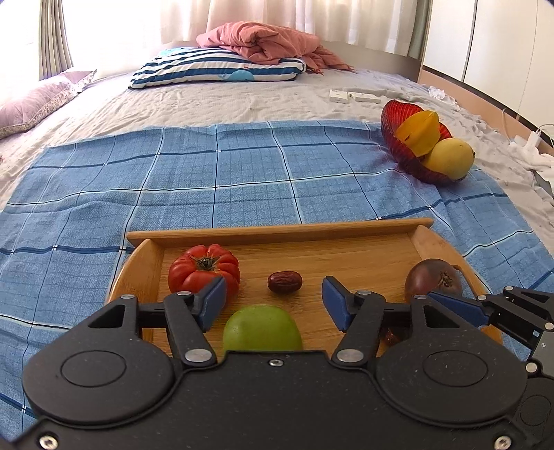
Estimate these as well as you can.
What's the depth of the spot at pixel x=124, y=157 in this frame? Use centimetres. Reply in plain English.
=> Somewhere near 40.3 cm.
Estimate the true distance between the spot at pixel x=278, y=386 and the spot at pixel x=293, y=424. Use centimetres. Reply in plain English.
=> About 1.2 cm apart.
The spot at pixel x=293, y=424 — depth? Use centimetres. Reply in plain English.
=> I'd say 3.9 cm.
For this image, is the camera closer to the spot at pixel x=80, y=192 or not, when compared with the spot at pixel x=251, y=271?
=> no
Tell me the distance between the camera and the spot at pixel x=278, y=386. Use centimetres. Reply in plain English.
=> Roughly 5.0 cm.
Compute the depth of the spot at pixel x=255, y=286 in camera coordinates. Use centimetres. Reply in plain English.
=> Approximately 23.7 cm.
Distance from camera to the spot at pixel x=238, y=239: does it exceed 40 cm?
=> no
